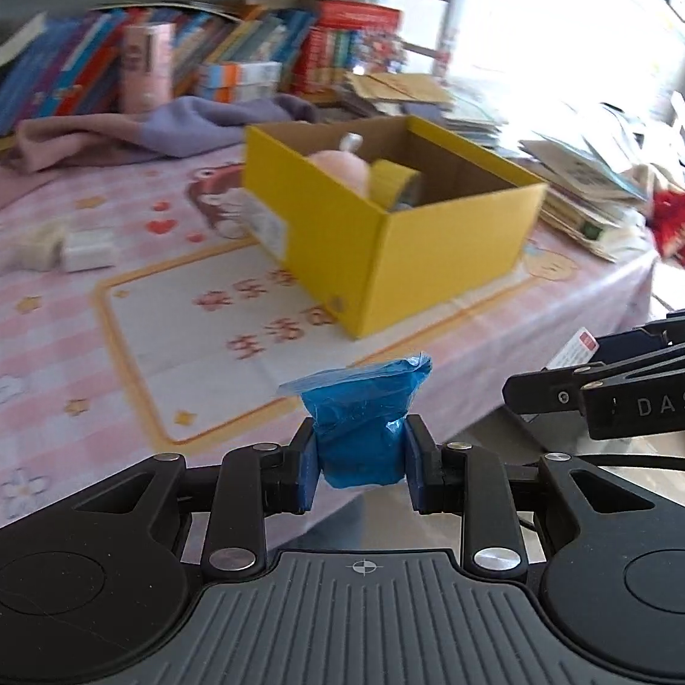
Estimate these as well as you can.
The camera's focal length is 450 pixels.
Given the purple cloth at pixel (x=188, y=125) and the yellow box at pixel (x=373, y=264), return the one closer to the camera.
yellow box

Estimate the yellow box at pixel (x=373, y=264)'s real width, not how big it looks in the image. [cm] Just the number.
29.7

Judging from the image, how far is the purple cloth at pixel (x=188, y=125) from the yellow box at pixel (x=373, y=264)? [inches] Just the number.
17.6

